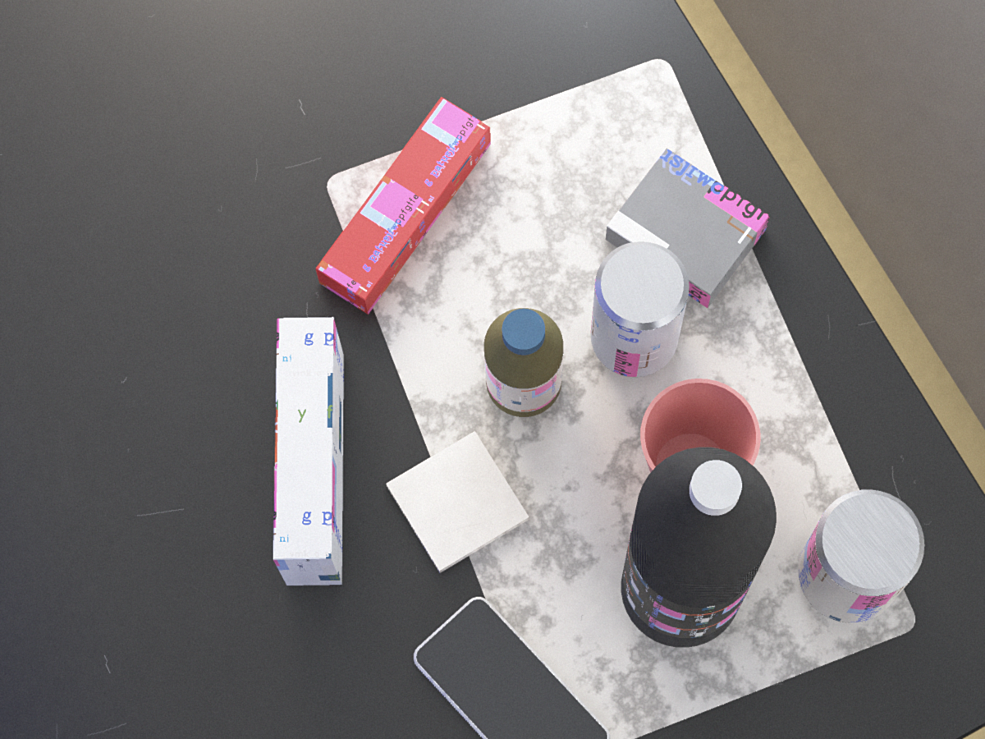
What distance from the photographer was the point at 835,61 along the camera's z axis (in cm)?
240.6

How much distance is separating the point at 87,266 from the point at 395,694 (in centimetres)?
40.6

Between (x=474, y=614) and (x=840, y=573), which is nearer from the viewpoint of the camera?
(x=840, y=573)

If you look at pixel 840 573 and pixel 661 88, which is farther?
pixel 661 88

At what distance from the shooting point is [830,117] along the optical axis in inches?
98.79

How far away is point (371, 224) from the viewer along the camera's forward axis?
1.644 m

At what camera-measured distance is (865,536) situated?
4.895 ft

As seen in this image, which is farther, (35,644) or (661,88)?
(661,88)

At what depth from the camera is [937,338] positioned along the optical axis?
8.319 ft

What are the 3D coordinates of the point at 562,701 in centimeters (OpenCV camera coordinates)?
(5.0, 23.7, 156.4)

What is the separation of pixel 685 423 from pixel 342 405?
0.837 feet

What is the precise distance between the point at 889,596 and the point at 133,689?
0.542m

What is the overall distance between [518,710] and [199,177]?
0.481m

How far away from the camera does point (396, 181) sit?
5.427 feet

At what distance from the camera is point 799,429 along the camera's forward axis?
1629 mm

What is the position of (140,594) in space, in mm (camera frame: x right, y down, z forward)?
(-257, 165, 1600)

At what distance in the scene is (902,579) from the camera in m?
1.483
